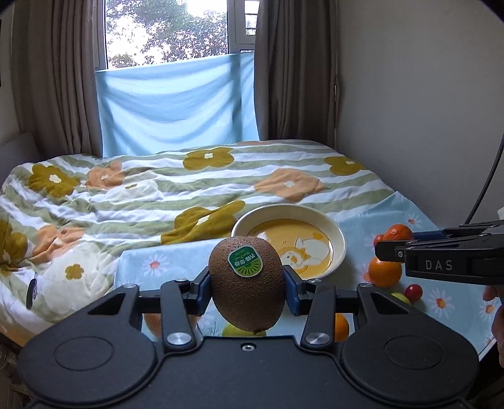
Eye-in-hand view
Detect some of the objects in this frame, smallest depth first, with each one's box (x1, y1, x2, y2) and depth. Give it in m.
- orange fruit: [382, 224, 414, 240]; 0.189 m
- orange fruit: [335, 313, 349, 342]; 0.241 m
- red cherry tomato: [404, 284, 423, 303]; 0.295 m
- orange fruit: [368, 257, 402, 288]; 0.318 m
- light blue cloth: [114, 192, 500, 354]; 0.321 m
- white bowl: [231, 204, 346, 278]; 0.461 m
- floral bedspread: [0, 140, 393, 345]; 0.794 m
- light blue cloth: [96, 53, 259, 157]; 1.385 m
- gray curtain: [254, 0, 339, 148]; 1.388 m

